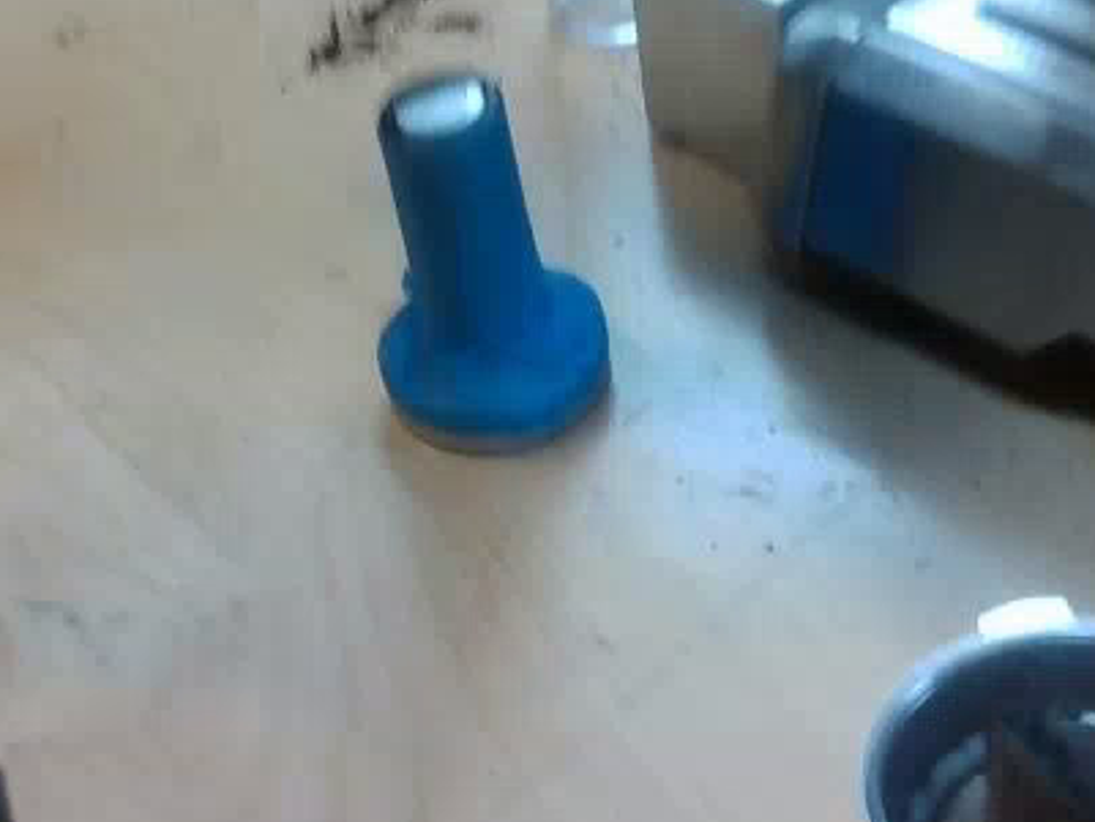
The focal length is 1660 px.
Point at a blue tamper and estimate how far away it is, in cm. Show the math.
Pixel: (498, 345)
Opposite edges: (494, 86), (494, 451)
Size in the image = 451 - 86 = 365 px
Physical size: about 7.7 cm
Depth = focal length * physical size / size in the image = 1660 * 7.7 / 365 = 35.0 cm
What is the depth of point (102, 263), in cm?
43.9
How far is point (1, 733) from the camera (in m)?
0.334
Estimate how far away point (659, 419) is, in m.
0.359
